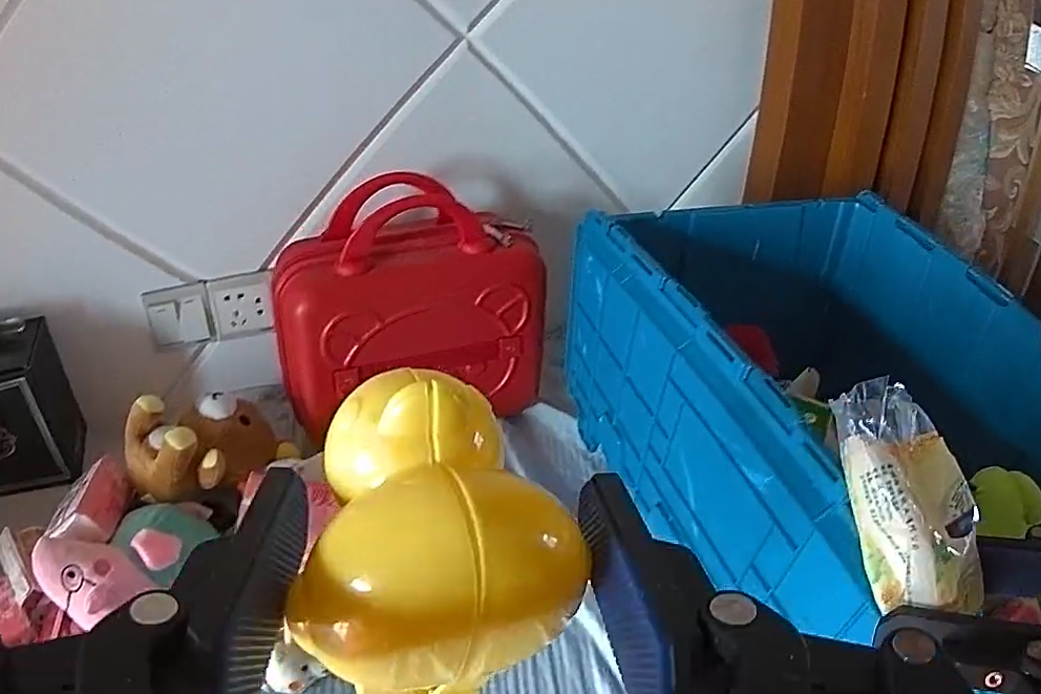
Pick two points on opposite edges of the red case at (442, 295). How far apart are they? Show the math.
True size: about 28.6 cm
Opposite edges: (272, 318), (546, 281)
Size in pixels = sqrt((546 - 272)^2 + (318 - 281)^2) = 276 px
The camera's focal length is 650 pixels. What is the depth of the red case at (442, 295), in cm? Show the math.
Distance from the camera = focal length * true size / size in pixels = 650 * 28.6 / 276 = 67.4 cm
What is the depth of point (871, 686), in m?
0.062
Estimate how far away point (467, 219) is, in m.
0.658
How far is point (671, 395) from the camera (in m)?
0.472
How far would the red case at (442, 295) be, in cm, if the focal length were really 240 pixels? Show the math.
Distance from the camera = focal length * true size / size in pixels = 240 * 28.6 / 276 = 24.9 cm
